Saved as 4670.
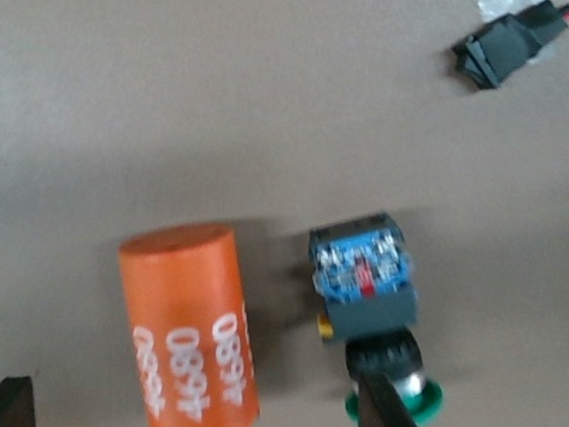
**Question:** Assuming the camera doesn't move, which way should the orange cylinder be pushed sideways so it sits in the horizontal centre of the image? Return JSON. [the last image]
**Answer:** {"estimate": "right"}

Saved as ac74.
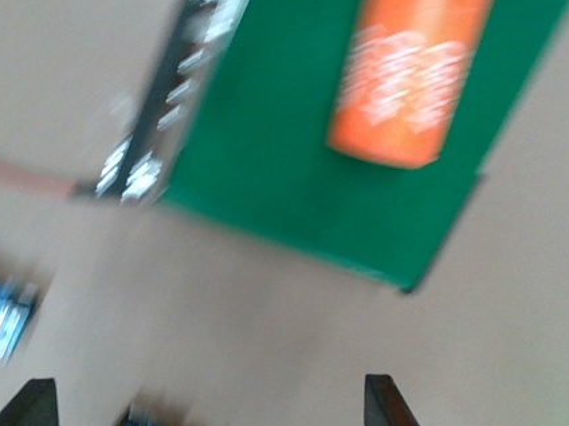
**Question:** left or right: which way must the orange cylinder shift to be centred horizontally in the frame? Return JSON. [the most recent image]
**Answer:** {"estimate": "left"}

